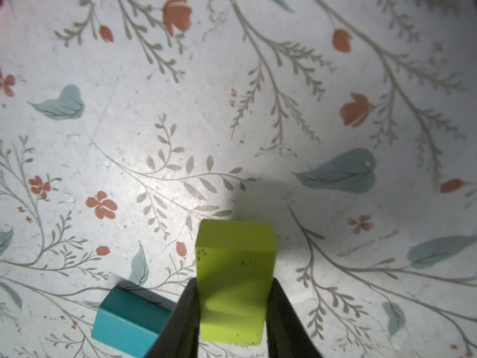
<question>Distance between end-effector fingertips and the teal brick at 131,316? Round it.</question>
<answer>about 3 in</answer>
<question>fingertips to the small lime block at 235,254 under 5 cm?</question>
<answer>yep</answer>
